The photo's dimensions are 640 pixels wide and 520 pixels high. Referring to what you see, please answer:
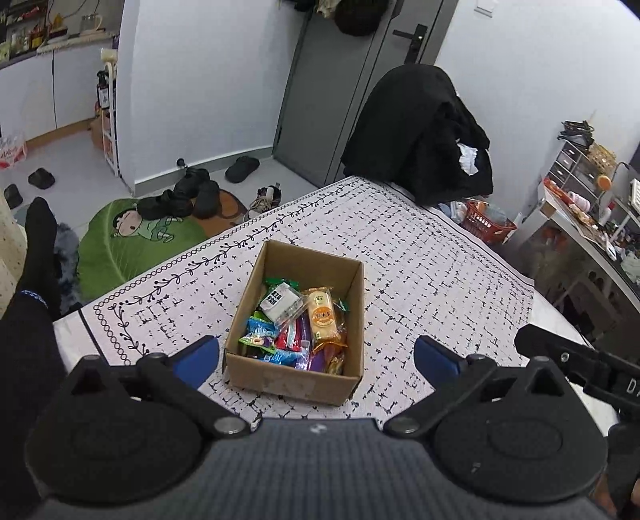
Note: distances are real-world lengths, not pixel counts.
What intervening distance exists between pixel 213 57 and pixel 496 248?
1.396 metres

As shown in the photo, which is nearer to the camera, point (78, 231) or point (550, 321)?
point (550, 321)

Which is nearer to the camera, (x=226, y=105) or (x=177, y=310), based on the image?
(x=177, y=310)

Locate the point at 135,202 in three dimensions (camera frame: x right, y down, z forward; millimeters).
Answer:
(-835, -297, 1164)

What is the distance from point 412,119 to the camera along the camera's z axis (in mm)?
679

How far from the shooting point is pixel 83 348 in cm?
31.6

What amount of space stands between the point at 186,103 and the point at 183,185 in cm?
39.9

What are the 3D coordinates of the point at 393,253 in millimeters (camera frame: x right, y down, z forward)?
(165, -28, 620)

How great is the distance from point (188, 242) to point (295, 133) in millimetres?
932

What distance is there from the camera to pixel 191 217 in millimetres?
1196

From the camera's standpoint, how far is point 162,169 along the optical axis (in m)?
1.262

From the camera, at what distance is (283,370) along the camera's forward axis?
296mm

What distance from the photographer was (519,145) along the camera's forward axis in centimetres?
87.4

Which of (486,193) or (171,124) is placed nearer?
(486,193)

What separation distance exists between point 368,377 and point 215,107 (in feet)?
4.586

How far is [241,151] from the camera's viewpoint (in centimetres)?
158.4

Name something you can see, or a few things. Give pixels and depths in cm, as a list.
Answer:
- patterned tablecloth (440, 272): 61.3 cm
- orange wafer bar (325, 315): 39.5 cm
- cardboard box (295, 320): 40.6 cm
- black coat (419, 132): 68.6 cm

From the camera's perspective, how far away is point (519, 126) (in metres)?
0.844
